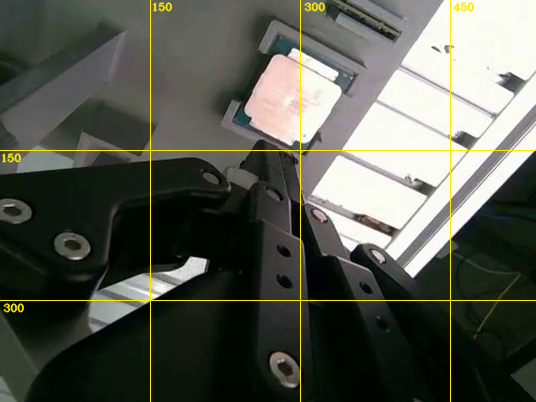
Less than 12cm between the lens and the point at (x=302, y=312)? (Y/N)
Y.
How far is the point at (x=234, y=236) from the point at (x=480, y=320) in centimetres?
Approx. 170.8cm.
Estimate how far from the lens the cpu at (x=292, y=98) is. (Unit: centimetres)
Approx. 22.5cm.
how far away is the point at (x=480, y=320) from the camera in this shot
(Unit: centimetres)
Approx. 156.6cm.
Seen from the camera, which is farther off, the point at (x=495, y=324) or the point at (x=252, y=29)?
The point at (x=495, y=324).
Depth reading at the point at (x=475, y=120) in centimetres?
Approx. 25.6cm.
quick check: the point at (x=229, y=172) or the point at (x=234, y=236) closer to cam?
The point at (x=234, y=236).
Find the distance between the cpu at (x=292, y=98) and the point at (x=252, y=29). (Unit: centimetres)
Approx. 4.3cm.
